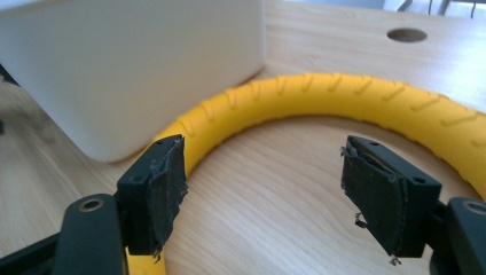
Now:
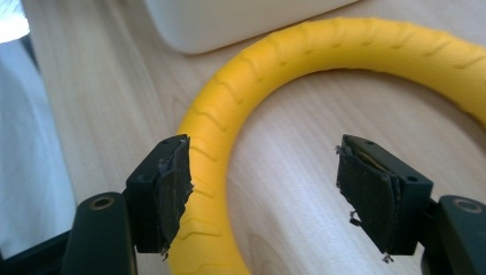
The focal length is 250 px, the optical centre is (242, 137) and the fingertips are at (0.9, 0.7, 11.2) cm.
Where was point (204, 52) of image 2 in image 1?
[127, 156]
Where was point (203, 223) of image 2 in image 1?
out of view
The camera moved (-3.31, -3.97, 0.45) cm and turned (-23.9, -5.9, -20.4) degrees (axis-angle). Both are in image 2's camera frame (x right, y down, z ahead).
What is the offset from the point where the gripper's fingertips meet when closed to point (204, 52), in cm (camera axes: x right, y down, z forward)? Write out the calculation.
Same point in image 1: (127, 156)
Lens distortion: small
Corrected for the turn = (127, 156) rotated by (23.9, 5.9, 20.4) degrees = (168, 12)
Shift in y = 12 − 52 = -40 px
Pixels from centre = 12 − 137 = -125 px
Depth = (focal length × move down − pixels from centre × move ahead) / shift = (250 × (-3.97) − (-125) × 0.45) / (-40) = (-992.5 − (-56.25)) / (-40) = -936.25 / (-40) = 23.4 cm
Right of the camera = (x − centre x) × depth / focal length = (204 − 242) × 23.4 / 250 = -3.6 cm
Down from the camera = (y − centre y) × depth / focal length = (52 − 137) × 23.4 / 250 = -8.0 cm
Offset = (right, down, depth) − fingertips = (-3.6, -8.0, 23.4) − (0.9, 0.7, 11.2) = (-4.5, -8.7, 12.2) cm
Is that point where the fingertips would close? no
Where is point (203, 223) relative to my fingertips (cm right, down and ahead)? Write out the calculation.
Same point in image 1: out of view, so can't triangulate
Estimated depth ≈ 14.3 cm
Right of the camera = (x − centre x) × depth / focal length = (203 − 242) × 14.3 / 250 = -2.2 cm
Down from the camera = (y − centre y) × depth / focal length = (223 − 137) × 14.3 / 250 = 4.9 cm
Offset = (right, down, depth) − fingertips = (-2.2, 4.9, 14.3) − (0.9, 0.7, 11.2) = (-3.1, 4.2, 3.1) cm
Is that point where the fingertips would close? no
